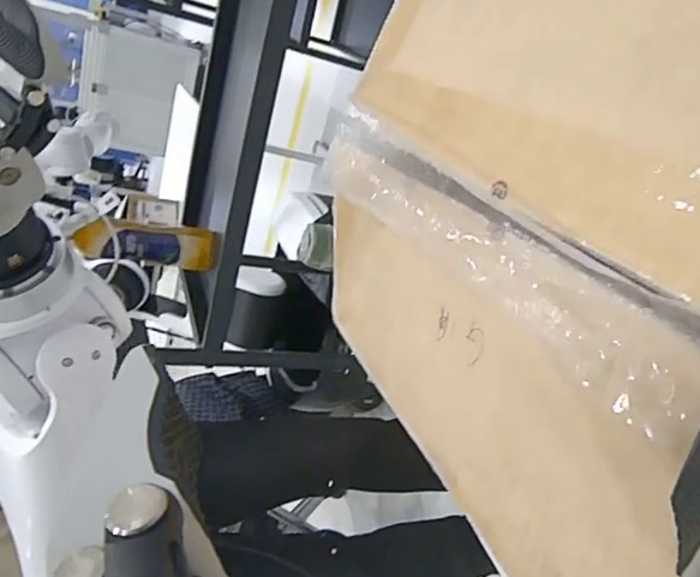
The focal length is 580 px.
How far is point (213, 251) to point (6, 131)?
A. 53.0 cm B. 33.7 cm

A.

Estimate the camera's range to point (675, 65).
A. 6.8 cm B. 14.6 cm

B.

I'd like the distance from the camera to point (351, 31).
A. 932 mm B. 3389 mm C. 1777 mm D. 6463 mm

C.

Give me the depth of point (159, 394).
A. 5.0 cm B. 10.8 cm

B.

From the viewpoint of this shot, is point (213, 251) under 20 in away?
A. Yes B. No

B.

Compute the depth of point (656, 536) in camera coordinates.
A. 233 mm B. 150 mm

B.

